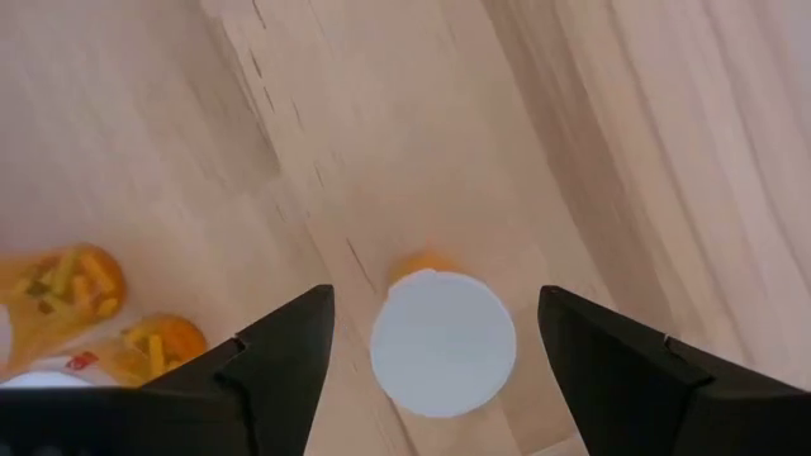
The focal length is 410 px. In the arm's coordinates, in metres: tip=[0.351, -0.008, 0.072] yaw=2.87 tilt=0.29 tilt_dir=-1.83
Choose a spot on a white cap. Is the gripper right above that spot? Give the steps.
White cap: pixel (444, 335)
Spot straight below the gripper: (438, 289)
Gap right in the picture ≈ 0.002 m
Gap up in the picture ≈ -0.014 m
Picture right, in the arm's axes = (cos(yaw), sin(yaw)) = (cos(2.87), sin(2.87)) = (-0.963, 0.268)
Picture up, in the arm's axes = (-sin(yaw), cos(yaw)) = (-0.268, -0.963)
Move = gap right · picture right + gap up · picture up = 0.002 · (-0.963, 0.268) + (-0.014) · (-0.268, -0.963) = (0.002, 0.014) m
New position = tip + move = (0.351, -0.008) + (0.002, 0.014) = (0.353, 0.006) m
Length of the move = √(0.002² + 0.014²) = 0.014 m
Lined up (within 0.02 m)? 0.014 < 0.02, so yes
